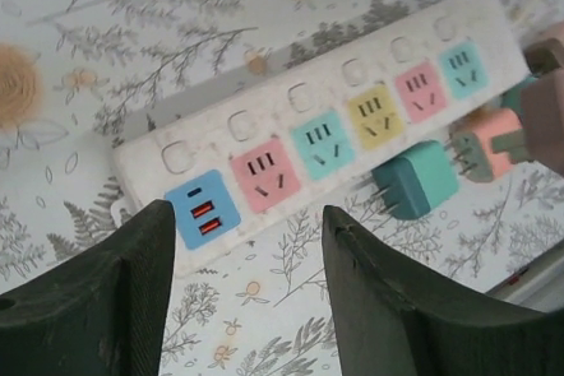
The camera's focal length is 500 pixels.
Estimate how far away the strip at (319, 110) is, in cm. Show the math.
Physical size ≈ 7.6 cm
Opposite edges: (297, 68), (355, 176)
Size in the image = √((355 − 297)² + (176 − 68)²) = 123 px
Distance from the camera = focal length × physical size / size in the image = 500 × 7.6 / 123 = 30.9 cm
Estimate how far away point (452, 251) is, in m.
0.37
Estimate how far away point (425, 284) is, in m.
0.08
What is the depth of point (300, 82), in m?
0.30
